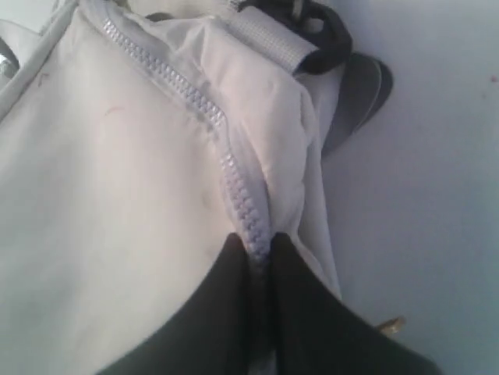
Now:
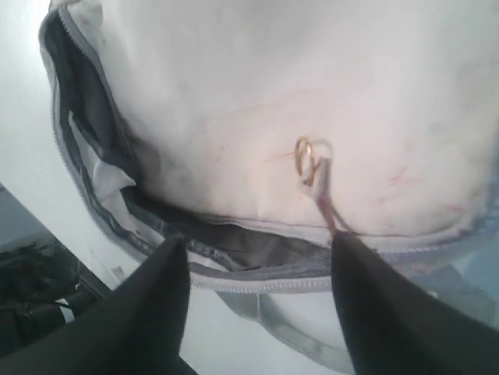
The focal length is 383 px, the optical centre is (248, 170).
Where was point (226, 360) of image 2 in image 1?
out of view
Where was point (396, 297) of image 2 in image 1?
on the gripper
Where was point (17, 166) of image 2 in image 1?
out of view
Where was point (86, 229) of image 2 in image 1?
out of view
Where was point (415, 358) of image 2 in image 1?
on the gripper
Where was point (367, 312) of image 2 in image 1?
on the gripper
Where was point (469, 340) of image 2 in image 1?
on the gripper
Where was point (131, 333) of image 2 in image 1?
on the gripper
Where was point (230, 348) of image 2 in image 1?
out of view
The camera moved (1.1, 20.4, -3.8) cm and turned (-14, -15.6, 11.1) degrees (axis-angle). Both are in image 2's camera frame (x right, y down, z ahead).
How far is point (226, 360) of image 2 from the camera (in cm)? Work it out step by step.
Match in image 1: out of view, so can't triangulate
Depth ≈ 39.1 cm
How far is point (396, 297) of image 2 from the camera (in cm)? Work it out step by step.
Match in image 1: it moves with the camera, so can't triangulate
Depth ≈ 8.0 cm
